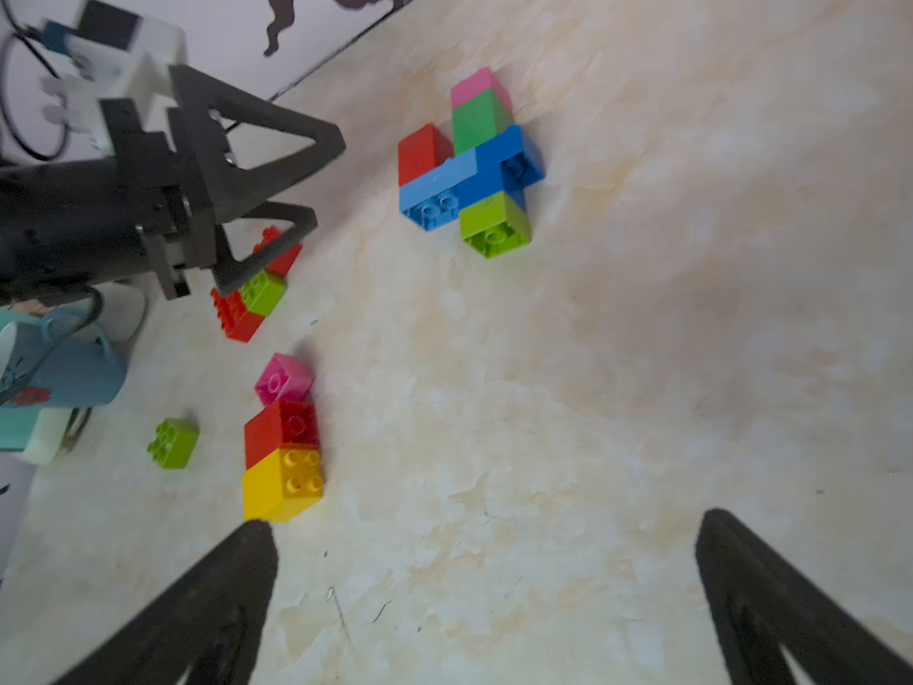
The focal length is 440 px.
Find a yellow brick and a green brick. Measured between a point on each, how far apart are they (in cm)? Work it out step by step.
Yellow brick: at (282, 484), depth: about 28.4 cm
Green brick: at (496, 231), depth: about 27.0 cm
Difference in the image plane: about 20.4 cm
Depth difference = 28.4 - 27.0 = 1.4 cm
Straight-line distance = sqrt(difference in the image plane^2 + depth difference^2) = sqrt(20.4^2 + 1.4^2) = 20.4 cm
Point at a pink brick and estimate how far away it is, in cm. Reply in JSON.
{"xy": [282, 383], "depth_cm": 33.5}
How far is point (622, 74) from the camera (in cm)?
28.5
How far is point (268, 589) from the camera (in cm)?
9.5
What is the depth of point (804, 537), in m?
0.17
